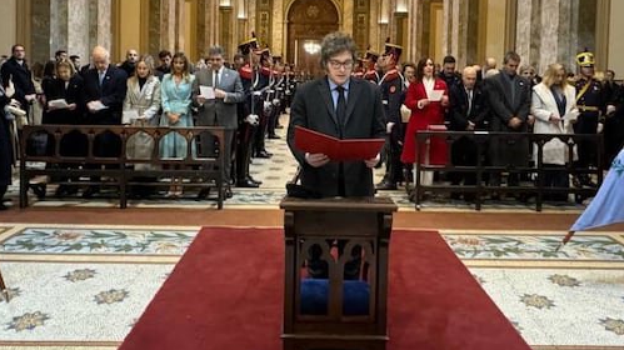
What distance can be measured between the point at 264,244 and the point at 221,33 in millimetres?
25107

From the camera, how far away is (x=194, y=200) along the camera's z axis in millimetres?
8227

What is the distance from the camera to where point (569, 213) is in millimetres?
7734

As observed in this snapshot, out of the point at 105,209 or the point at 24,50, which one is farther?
the point at 24,50

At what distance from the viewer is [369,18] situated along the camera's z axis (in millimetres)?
34311

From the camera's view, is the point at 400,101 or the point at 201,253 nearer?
the point at 201,253

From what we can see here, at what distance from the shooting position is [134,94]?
8.62 meters

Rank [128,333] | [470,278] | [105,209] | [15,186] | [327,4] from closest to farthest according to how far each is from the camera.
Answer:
[128,333] < [470,278] < [105,209] < [15,186] < [327,4]

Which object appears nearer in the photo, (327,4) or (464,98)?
(464,98)

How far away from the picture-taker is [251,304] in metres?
4.29

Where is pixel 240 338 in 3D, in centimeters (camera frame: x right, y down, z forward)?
(-36, 82, 374)

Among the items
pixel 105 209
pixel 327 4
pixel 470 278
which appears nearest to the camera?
pixel 470 278

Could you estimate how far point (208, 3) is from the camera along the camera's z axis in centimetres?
2281

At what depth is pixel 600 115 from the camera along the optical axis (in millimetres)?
9747

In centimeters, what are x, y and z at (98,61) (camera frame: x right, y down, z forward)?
(-230, -122, 803)

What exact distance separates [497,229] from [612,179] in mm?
1810

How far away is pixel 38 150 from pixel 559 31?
7074 mm

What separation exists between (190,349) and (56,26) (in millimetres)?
7632

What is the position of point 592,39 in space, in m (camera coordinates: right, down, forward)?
(3.89, -1.88, 10.26)

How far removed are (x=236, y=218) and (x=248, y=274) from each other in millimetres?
2334

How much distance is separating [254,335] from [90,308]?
1.15 m

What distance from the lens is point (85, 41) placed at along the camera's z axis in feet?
36.5

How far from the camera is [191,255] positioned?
5.46 meters
